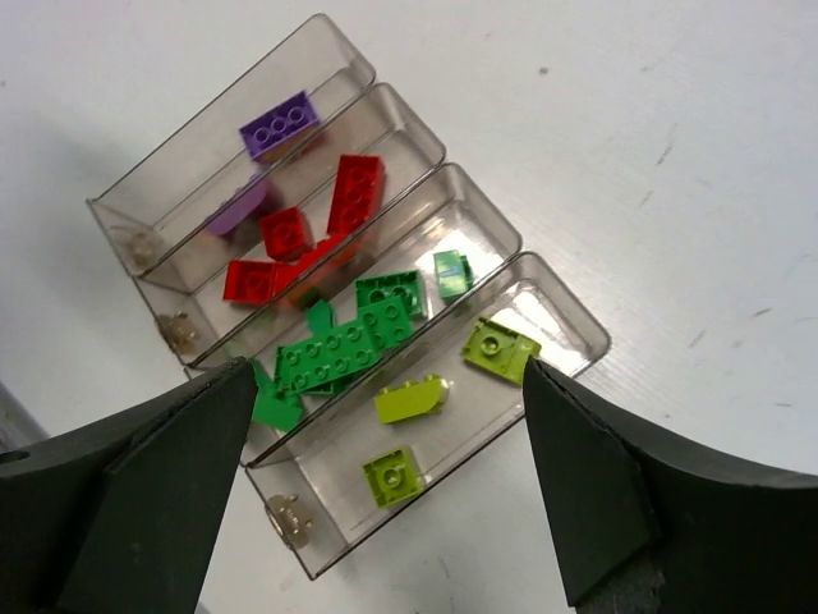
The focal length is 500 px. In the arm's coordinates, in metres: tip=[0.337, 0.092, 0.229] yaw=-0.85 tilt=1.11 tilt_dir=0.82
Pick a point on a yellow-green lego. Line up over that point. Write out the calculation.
Yellow-green lego: at (416, 399)
Where the gripper would land: (460, 400)
Error right in the image ≈ -0.026 m
Error up in the image ≈ -0.001 m
Image right, in the arm's axes = (cos(yaw), sin(yaw)) = (cos(-0.85), sin(-0.85)) = (0.660, -0.751)
Image up, in the arm's axes = (-sin(yaw), cos(yaw)) = (0.751, 0.660)
Move = error right × image right + error up × image up = -0.026 × (0.660, -0.751) + (-0.001) × (0.751, 0.660) = (-0.018, 0.019) m
Goal = tip + move = (0.337, 0.092) + (-0.018, 0.019) = (0.319, 0.111) m
Length of the move = √((-0.018)² + 0.019²) = 0.026 m
Lined up to begin with (within 0.02 m)? 0.026 ≥ 0.02, so no
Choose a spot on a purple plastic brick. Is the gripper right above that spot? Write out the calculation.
Purple plastic brick: at (285, 124)
Where the gripper would land: (460, 400)
Error right in the image ≈ -0.134 m
Error up in the image ≈ 0.215 m
Image right, in the arm's axes = (cos(yaw), sin(yaw)) = (cos(-0.85), sin(-0.85)) = (0.660, -0.751)
Image up, in the arm's axes = (-sin(yaw), cos(yaw)) = (0.751, 0.660)
Move = error right × image right + error up × image up = -0.134 × (0.660, -0.751) + 0.215 × (0.751, 0.660) = (0.073, 0.243) m
Goal = tip + move = (0.337, 0.092) + (0.073, 0.243) = (0.410, 0.335) m
Length of the move = √(0.073² + 0.243²) = 0.254 m
Lined up (within 0.02 m)? 0.254 ≥ 0.02, so no
